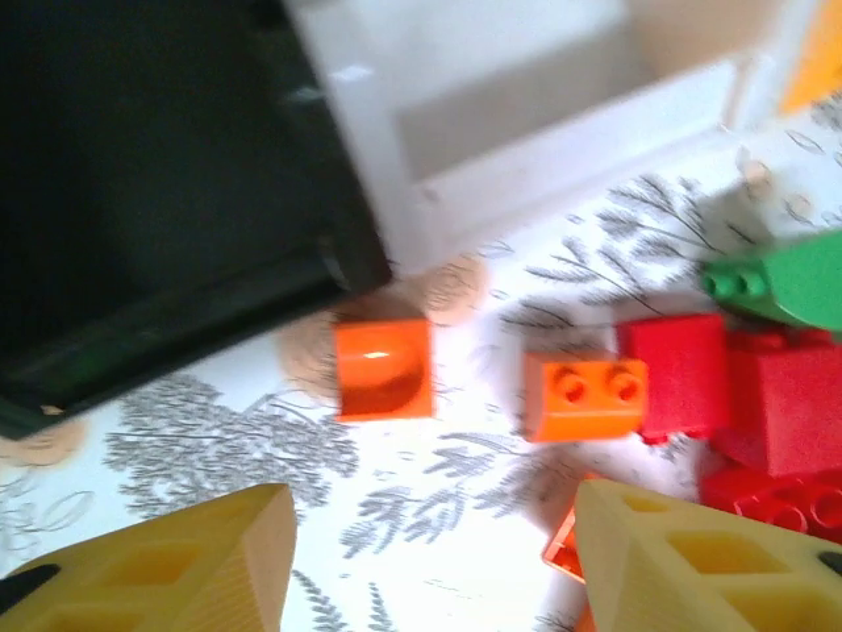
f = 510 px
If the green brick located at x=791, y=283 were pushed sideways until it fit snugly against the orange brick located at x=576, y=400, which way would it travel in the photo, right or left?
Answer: left
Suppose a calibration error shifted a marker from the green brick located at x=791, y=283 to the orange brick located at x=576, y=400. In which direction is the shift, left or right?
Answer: left
